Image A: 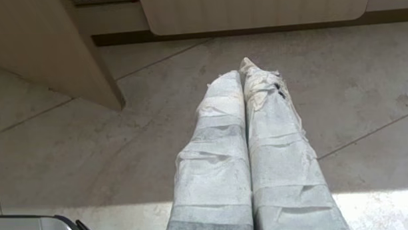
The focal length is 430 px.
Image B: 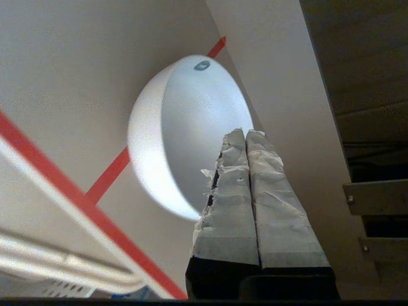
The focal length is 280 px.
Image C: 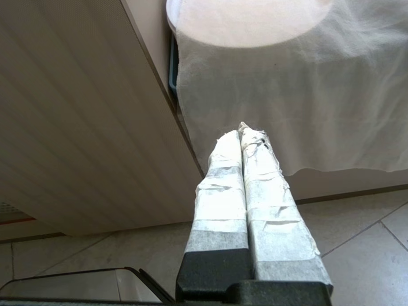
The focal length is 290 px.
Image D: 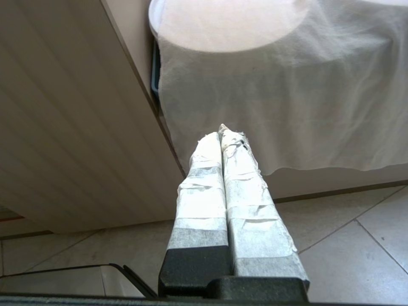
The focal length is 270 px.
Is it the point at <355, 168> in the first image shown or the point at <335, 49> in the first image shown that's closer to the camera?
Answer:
The point at <355, 168> in the first image shown
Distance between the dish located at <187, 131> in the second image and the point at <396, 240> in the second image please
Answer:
About 0.449 metres
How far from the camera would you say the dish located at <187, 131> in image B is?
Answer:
About 0.241 metres
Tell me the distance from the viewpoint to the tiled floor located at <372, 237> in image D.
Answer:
About 0.668 metres
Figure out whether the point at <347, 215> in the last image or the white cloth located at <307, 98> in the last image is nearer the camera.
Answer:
The white cloth located at <307, 98> in the last image
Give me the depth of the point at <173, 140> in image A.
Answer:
About 0.811 metres
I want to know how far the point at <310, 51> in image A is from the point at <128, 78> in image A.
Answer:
About 0.378 metres
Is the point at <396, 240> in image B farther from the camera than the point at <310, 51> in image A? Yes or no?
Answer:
No
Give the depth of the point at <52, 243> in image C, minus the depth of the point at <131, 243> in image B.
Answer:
0.641 metres
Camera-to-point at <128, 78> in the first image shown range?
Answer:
About 0.892 metres
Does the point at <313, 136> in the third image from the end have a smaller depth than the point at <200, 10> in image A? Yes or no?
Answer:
Yes
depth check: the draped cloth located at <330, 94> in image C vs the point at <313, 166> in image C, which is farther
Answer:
The point at <313, 166> in image C
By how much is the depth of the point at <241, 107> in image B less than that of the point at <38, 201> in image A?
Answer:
0.547 metres
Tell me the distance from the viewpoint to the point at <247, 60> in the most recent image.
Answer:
About 0.368 metres
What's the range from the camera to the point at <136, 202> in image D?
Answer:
About 0.628 metres
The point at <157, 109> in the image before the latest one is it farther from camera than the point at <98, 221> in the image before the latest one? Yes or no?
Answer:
No
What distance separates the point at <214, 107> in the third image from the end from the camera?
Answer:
About 0.237 metres
